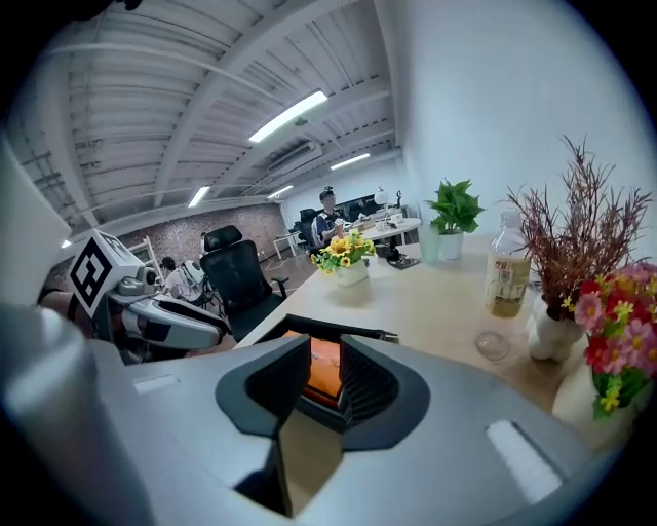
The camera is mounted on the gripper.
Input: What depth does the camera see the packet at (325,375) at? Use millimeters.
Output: 165
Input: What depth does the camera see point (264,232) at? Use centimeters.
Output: 532.0
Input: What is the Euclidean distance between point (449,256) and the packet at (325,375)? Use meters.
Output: 0.590
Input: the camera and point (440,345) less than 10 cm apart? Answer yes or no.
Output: No
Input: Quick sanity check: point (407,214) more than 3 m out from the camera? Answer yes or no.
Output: Yes
